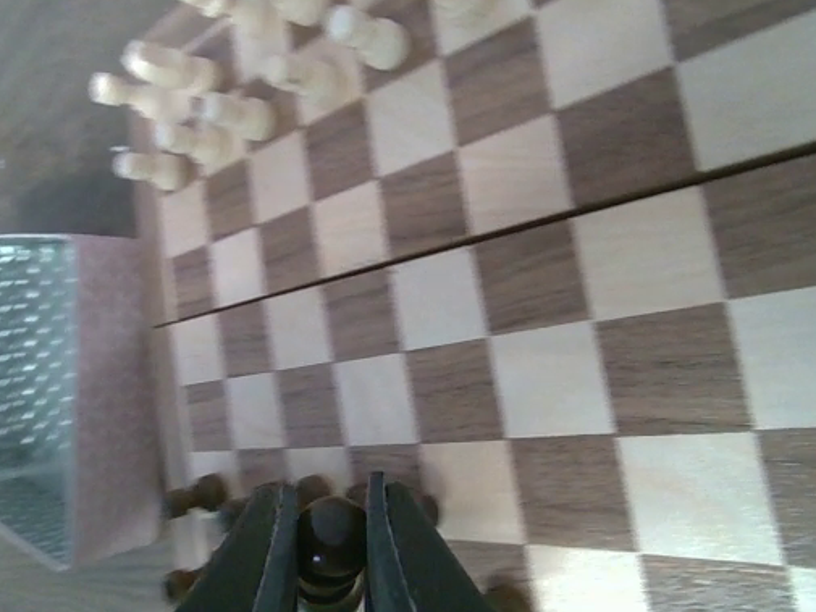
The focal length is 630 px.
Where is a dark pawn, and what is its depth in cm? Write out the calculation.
Position in the image: (210, 493)
Opposite edges: (165, 513), (225, 485)
Apparent size = sqrt((225 - 165)^2 + (513 - 485)^2) = 66 px
Actual size ≈ 2.7 cm
Distance = focal length * actual size / apparent size = 630 * 2.7 / 66 = 25.8 cm
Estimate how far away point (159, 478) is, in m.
0.345
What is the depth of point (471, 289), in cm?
18.9
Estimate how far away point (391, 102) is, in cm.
20.9
